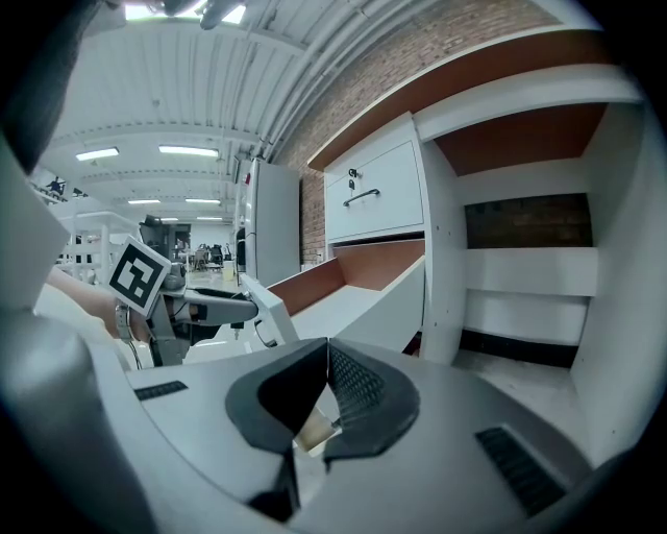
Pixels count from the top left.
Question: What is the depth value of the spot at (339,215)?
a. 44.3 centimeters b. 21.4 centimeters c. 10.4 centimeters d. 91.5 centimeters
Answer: a. 44.3 centimeters

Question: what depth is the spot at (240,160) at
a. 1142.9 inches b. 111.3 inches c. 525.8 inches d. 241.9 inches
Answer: b. 111.3 inches

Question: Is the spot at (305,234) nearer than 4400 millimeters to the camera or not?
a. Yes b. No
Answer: a. Yes

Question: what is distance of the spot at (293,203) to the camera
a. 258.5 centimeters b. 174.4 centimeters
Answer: b. 174.4 centimeters

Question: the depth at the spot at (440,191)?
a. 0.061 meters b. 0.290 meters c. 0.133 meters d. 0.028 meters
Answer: b. 0.290 meters

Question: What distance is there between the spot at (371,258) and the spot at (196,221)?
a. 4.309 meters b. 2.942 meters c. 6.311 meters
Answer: c. 6.311 meters

